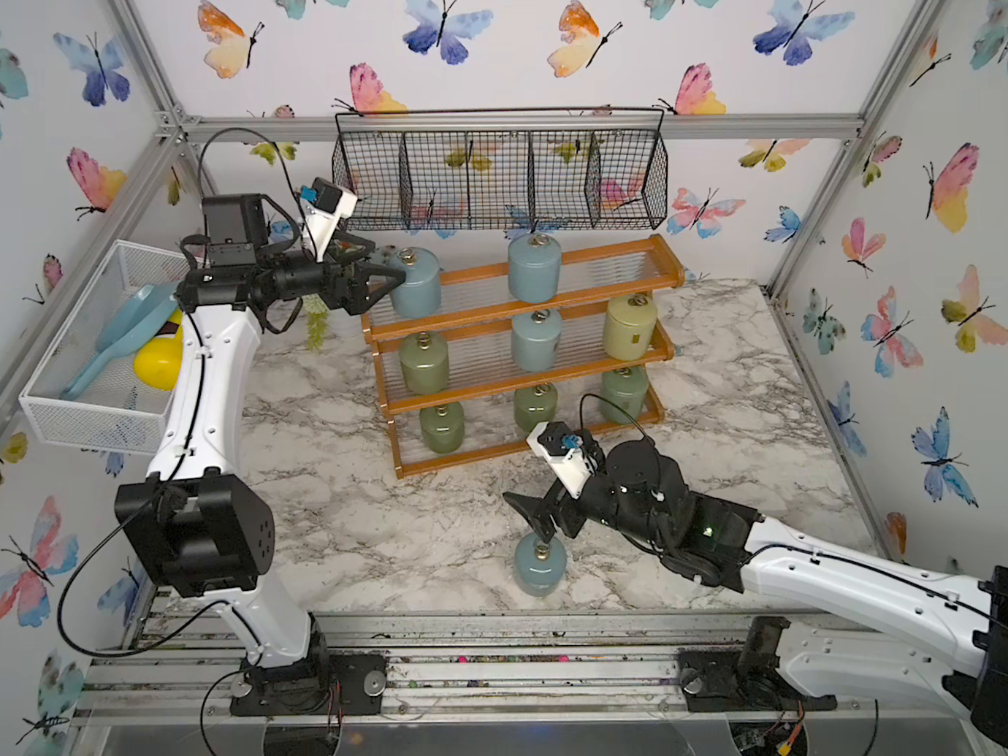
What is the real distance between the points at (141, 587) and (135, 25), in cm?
87.0
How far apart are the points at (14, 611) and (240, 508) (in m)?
0.446
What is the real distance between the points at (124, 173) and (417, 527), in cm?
72.6
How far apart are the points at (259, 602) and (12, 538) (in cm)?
36.8
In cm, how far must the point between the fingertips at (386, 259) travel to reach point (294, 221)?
13.7
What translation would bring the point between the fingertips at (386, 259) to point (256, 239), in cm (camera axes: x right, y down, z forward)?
-12.6, -0.4, -12.0
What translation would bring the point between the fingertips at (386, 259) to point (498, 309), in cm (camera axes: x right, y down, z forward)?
15.3, 6.3, 6.3
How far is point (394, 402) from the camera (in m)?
0.858
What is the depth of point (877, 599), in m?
0.465
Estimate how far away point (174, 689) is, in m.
0.762
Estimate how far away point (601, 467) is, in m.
0.698
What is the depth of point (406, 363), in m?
0.840
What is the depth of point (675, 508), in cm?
56.5
